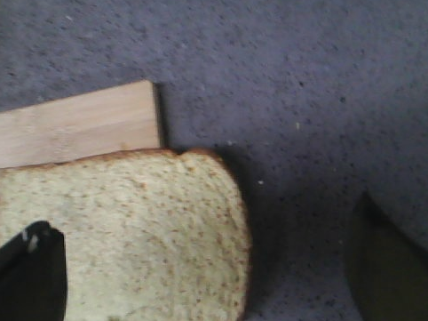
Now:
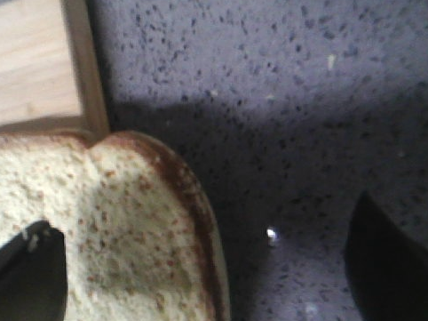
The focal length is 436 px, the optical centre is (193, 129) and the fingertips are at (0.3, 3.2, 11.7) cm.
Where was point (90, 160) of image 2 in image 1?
[180, 161]
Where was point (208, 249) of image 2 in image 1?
[247, 206]
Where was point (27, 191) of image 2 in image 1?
[134, 183]
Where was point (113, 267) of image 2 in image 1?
[190, 221]
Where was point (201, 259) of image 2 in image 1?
[244, 209]
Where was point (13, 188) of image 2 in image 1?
[125, 182]
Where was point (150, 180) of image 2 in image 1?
[215, 171]
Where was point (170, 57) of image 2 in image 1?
[207, 123]
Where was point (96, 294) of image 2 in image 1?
[178, 240]
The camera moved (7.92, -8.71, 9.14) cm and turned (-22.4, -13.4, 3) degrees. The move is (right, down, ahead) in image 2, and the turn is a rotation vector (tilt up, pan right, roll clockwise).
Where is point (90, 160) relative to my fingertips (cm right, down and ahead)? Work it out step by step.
Same point in image 1: (180, 161)
Lens distortion: small
Without the rotation = (180, 161) rotated by (22.4, 13.4, -3) degrees = (284, -19)
Shift in x = 284 - 90 = 194 px
Pixels from centre = 284 - 193 = 91 px
Depth = (focal length * move right - pixels from centre * move ahead) / shift = (436 * 7.92 - 91 * 9.14) / 194 = (3453.12 - 831.74) / 194 = 2621.38 / 194 = 13.5 cm
Right of the camera = (x - centre x) * depth / focal length = (90 - 193) * 13.5 / 436 = -3.2 cm
Down from the camera = (y - centre y) * depth / focal length = (160 - 129) * 13.5 / 436 = 1.0 cm
From the fingertips = (right, down, depth) - fingertips = (-3.2, 1.0, 13.5) - (0.3, 3.2, 11.7) = (-3.5, -2.2, 1.8) cm
Would the fingertips close on that exact spot? no
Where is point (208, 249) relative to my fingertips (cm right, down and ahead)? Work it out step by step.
Same point in image 1: (247, 206)
Lens distortion: small
Without the rotation = (247, 206) rotated by (22.4, 13.4, -3) degrees = (358, 26)
Shift in y = 26 - 249 = -223 px
Pixels from centre = 26 - 129 = -103 px
Depth = (focal length * move down - pixels from centre * move ahead) / shift = (436 * (-8.71) - (-103) * 9.14) / (-223) = (-3797.56 - (-941.42)) / (-223) = -2856.14 / (-223) = 12.8 cm
Right of the camera = (x - centre x) * depth / focal length = (208 - 193) * 12.8 / 436 = 0.4 cm
Down from the camera = (y - centre y) * depth / focal length = (249 - 129) * 12.8 / 436 = 3.5 cm
From the fingertips = (right, down, depth) - fingertips = (0.4, 3.5, 12.8) - (0.3, 3.2, 11.7) = (0.1, 0.3, 1.1) cm
Would the fingertips close on that exact spot? maybe
